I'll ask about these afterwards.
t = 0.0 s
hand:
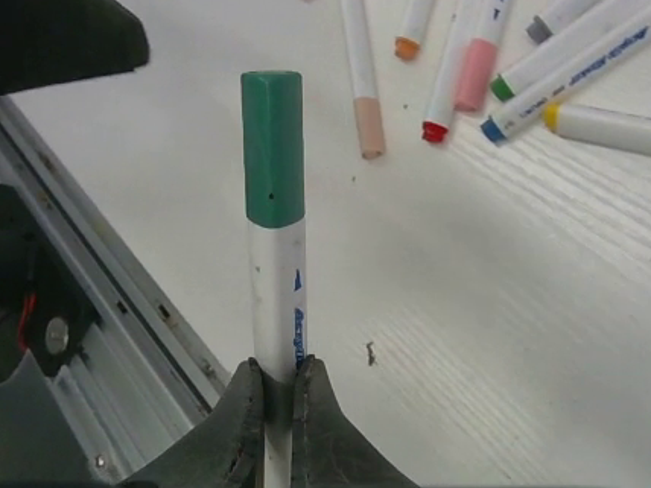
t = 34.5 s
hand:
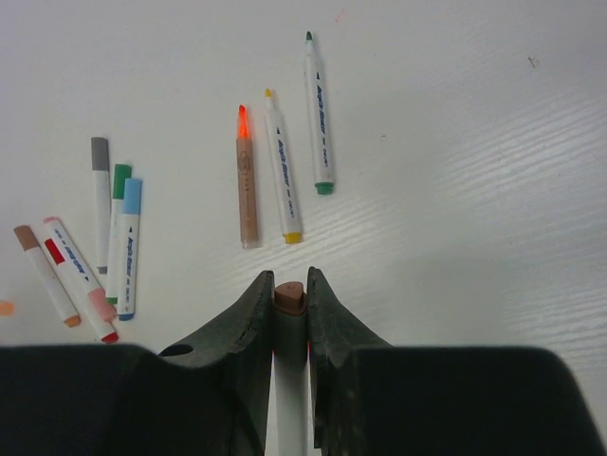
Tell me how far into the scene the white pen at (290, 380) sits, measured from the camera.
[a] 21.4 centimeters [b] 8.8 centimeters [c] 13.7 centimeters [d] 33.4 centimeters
[c] 13.7 centimeters
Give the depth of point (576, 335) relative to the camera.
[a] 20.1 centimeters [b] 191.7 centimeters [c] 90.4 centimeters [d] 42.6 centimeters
[a] 20.1 centimeters
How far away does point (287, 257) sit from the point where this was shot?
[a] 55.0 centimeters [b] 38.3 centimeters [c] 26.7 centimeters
[c] 26.7 centimeters
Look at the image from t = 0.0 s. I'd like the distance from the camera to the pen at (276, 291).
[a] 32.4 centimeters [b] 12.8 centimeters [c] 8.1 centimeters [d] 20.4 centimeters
[b] 12.8 centimeters
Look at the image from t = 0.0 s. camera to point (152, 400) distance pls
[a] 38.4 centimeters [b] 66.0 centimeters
[a] 38.4 centimeters
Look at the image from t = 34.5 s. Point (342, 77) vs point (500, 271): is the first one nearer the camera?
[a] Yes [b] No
[b] No
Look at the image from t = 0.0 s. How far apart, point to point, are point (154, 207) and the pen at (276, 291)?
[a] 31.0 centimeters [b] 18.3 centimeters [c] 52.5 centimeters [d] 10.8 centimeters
[a] 31.0 centimeters
